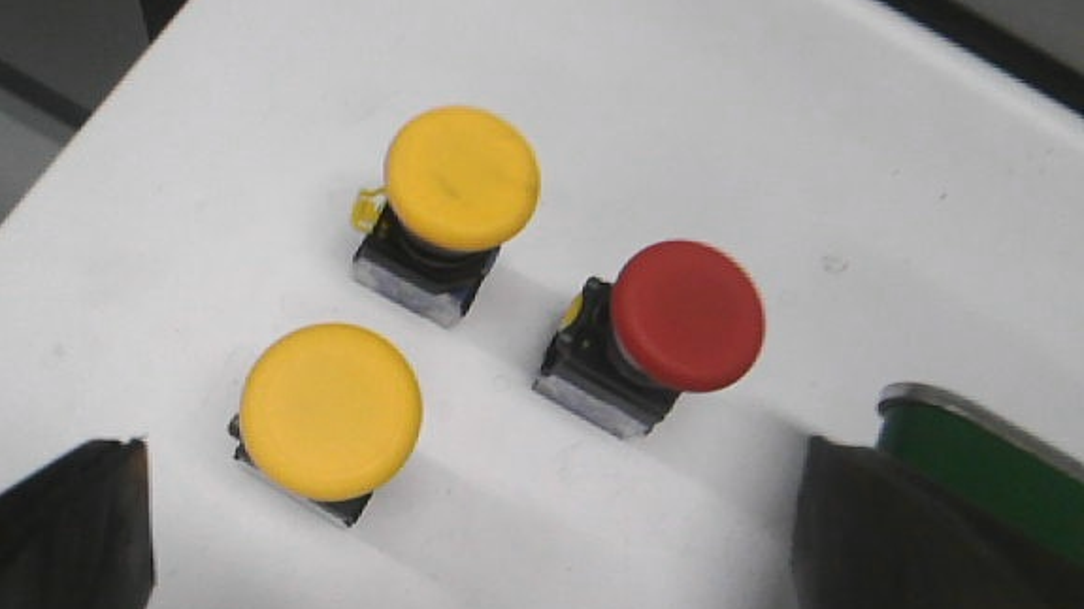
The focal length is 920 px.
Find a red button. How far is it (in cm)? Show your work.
Position in the image: (689, 313)
Endpoints: (632, 259), (745, 373)
Size in the image = sqrt((745 - 632)**2 + (373 - 259)**2) = 161 px
Real size ~ 3.8 cm
Depth = focal length * real size / size in the image = 920 * 3.8 / 161 = 21.7 cm
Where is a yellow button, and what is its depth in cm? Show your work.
Position in the image: (332, 398)
Endpoints: (240, 412), (421, 412)
Size in the image = 421 - 240 = 181 px
Real size ~ 3.8 cm
Depth = focal length * real size / size in the image = 920 * 3.8 / 181 = 19.3 cm
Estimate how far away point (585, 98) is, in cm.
32.1
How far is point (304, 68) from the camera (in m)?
0.303
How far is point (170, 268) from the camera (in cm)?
27.3
